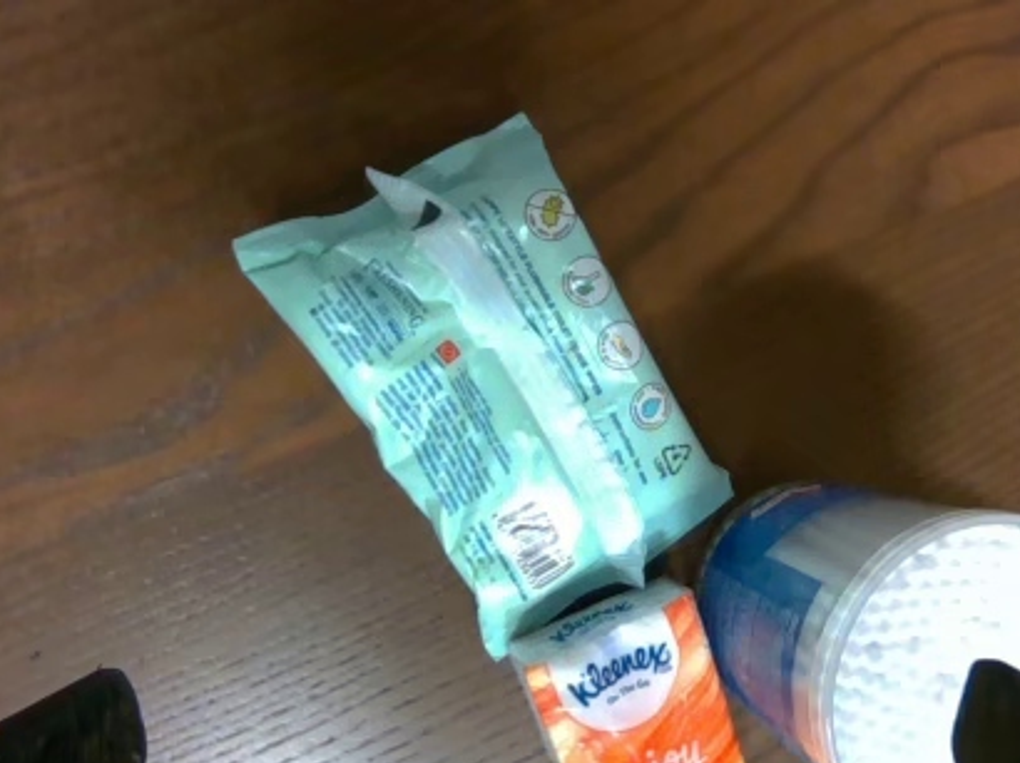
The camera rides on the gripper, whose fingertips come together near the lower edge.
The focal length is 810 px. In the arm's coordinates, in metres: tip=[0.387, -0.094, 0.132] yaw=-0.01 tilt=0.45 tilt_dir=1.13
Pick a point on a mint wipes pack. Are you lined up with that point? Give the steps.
Mint wipes pack: at (481, 374)
Going straight down, the gripper lands at: (442, 561)
Error right in the picture ≈ 0.008 m
Error up in the picture ≈ 0.050 m
Picture right, in the arm's axes = (cos(yaw), sin(yaw)) = (cos(-0.01), sin(-0.01)) = (1.000, -0.010)
Picture up, in the arm's axes = (-sin(yaw), cos(yaw)) = (0.010, 1.000)
Move = error right · picture right + error up · picture up = 0.008 · (1.000, -0.010) + 0.050 · (0.010, 1.000) = (0.009, 0.050) m
Target = tip + move = (0.387, -0.094) + (0.009, 0.050) = (0.396, -0.044) m
Distance to move = √(0.009² + 0.050²) = 0.051 m
Lined up (within 0.02 m)? 0.051 ≥ 0.02, so no
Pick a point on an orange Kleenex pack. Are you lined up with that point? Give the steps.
Orange Kleenex pack: at (635, 721)
Going straight down, the gripper lands at: (442, 561)
Error right in the picture ≈ 0.049 m
Error up in the picture ≈ -0.042 m
Picture right, in the arm's axes = (cos(yaw), sin(yaw)) = (cos(-0.01), sin(-0.01)) = (1.000, -0.010)
Picture up, in the arm's axes = (-sin(yaw), cos(yaw)) = (0.010, 1.000)
Move = error right · picture right + error up · picture up = 0.049 · (1.000, -0.010) + (-0.042) · (0.010, 1.000) = (0.049, -0.042) m
Target = tip + move = (0.387, -0.094) + (0.049, -0.042) = (0.436, -0.136) m
Distance to move = √(0.049² + (-0.042)²) = 0.065 m
Lined up (within 0.02 m)? 0.065 ≥ 0.02, so no
